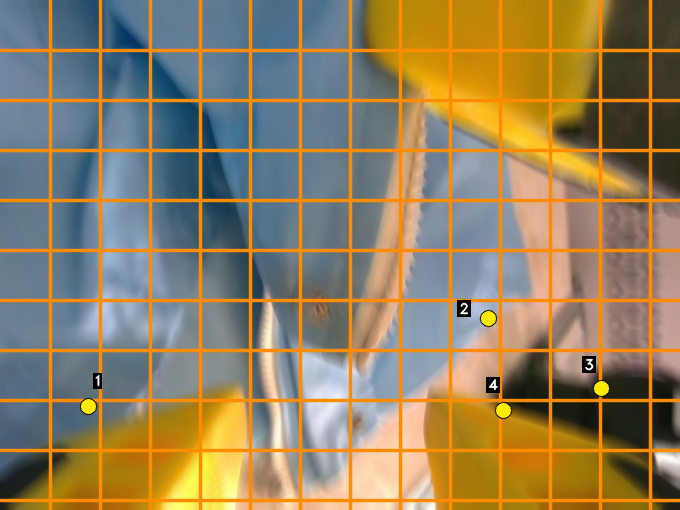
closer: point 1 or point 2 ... point 1
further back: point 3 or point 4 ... point 3
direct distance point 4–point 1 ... 12.7cm
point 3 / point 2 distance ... 18.7cm
